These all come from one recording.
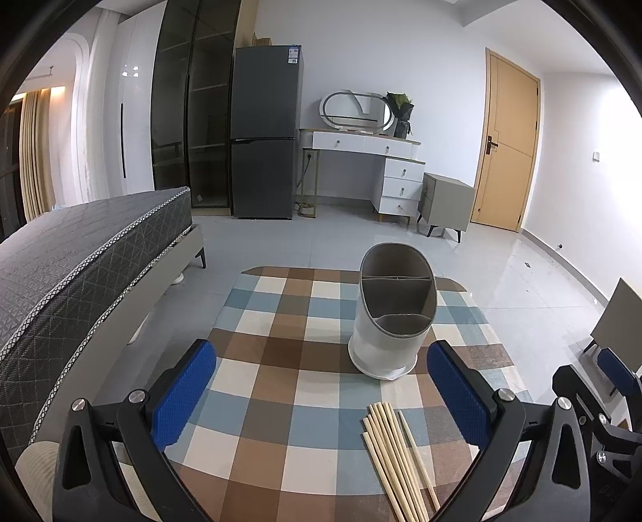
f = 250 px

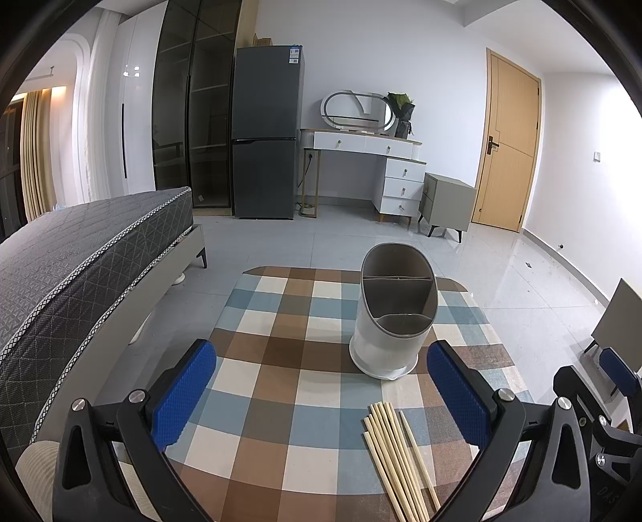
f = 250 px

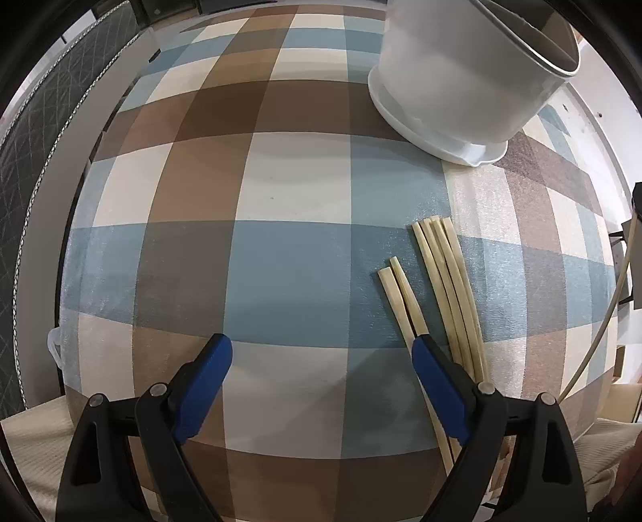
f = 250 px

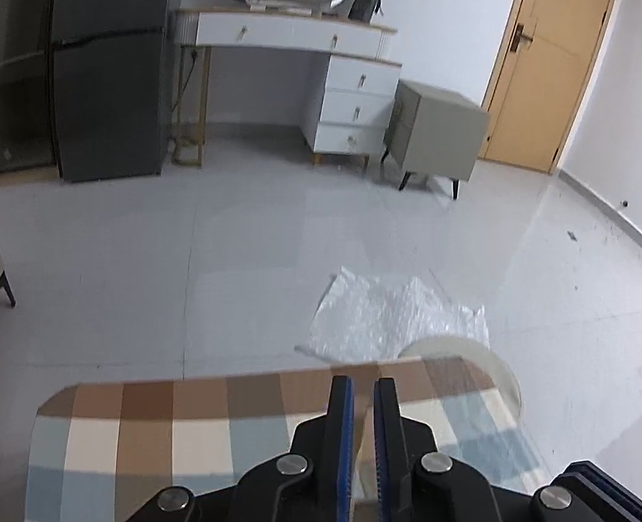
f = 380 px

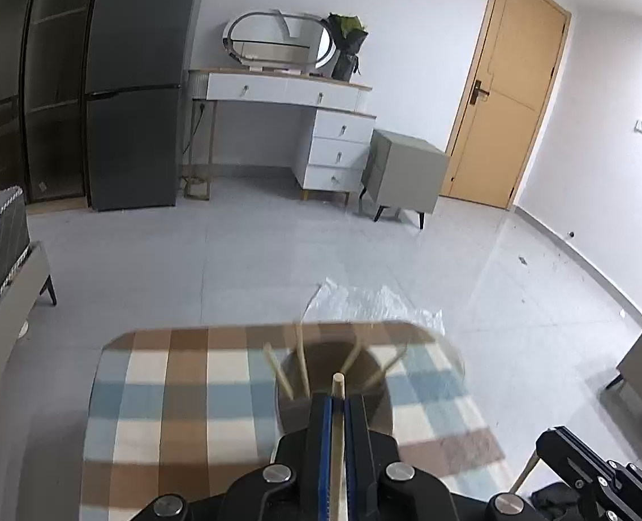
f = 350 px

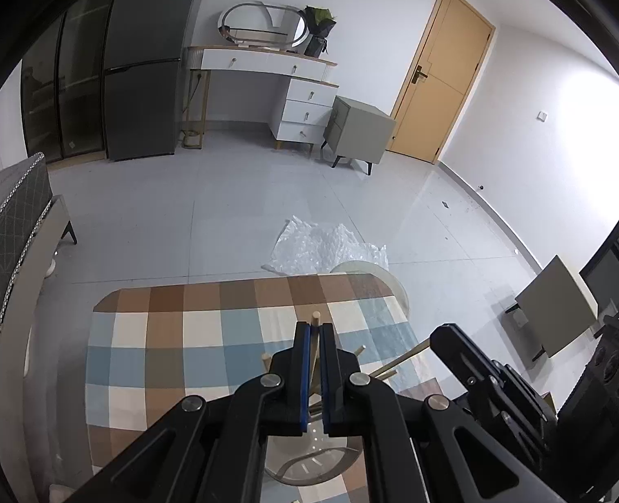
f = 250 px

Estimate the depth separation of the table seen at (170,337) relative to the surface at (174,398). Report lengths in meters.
0.062 m
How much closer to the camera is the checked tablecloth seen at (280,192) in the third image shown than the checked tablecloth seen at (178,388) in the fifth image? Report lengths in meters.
0.309 m
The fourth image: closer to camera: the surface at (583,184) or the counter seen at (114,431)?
the counter seen at (114,431)
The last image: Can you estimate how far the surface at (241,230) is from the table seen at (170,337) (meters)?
0.769 m
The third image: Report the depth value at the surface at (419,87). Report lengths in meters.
0.096 m
